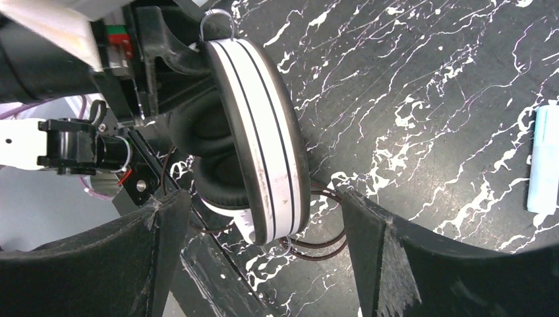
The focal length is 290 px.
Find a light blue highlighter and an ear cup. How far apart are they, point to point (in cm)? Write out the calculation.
Light blue highlighter: pixel (544, 172), depth ≈ 30.5 cm
Ear cup: pixel (218, 175), depth ≈ 28.5 cm
Difference across the image ≈ 34.6 cm
Depth difference = 30.5 − 28.5 = 2.0 cm
Straight-line distance = √(difference across the image² + depth difference²) = √(34.6² + 2.0²) = 34.7 cm
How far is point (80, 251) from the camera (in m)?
0.07
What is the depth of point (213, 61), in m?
0.16
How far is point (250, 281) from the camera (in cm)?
42.6
